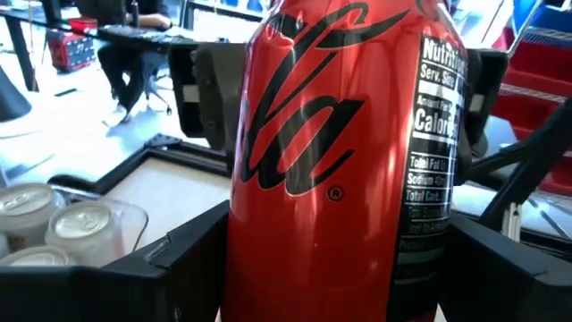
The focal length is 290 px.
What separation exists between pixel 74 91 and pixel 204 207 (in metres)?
2.84

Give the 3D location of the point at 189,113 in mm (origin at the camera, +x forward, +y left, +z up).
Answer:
(163, 56, 29)

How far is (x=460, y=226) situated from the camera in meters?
0.08

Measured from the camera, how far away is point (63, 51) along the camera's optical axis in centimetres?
286.9

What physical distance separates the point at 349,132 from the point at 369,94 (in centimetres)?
1.1

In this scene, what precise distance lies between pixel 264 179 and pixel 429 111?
0.04 metres

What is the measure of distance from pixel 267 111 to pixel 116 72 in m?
2.68

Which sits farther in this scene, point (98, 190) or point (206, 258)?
point (98, 190)

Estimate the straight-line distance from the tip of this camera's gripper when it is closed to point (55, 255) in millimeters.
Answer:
274

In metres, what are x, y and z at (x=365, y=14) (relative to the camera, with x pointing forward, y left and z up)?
(0.070, -0.019, 0.037)

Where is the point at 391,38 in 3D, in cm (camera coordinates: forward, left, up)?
(7.0, -2.5, 3.1)

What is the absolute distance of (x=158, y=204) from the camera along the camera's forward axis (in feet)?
1.69

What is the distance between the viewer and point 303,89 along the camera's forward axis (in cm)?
7.3

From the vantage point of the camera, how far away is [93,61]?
319.5 centimetres

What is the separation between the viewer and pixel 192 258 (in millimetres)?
70

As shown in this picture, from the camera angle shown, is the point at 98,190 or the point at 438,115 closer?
the point at 438,115

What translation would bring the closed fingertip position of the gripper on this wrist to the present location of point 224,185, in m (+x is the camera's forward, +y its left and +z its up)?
(0.489, 0.142, -0.025)

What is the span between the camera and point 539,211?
2.348 feet

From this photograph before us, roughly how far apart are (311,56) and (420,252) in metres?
0.06

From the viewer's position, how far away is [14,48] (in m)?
2.05

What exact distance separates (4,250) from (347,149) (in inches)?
13.81

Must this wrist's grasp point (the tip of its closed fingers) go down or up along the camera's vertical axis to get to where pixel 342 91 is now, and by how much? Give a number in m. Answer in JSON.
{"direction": "up", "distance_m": 0.037}

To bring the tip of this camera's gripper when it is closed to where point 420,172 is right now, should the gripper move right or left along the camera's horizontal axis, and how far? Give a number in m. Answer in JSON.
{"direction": "right", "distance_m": 0.022}

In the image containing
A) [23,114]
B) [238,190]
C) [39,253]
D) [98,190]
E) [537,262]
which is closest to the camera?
[537,262]

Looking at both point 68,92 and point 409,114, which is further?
point 68,92

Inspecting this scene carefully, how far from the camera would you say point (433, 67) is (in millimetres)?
73

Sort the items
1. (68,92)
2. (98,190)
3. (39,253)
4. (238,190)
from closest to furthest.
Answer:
(238,190) → (39,253) → (98,190) → (68,92)
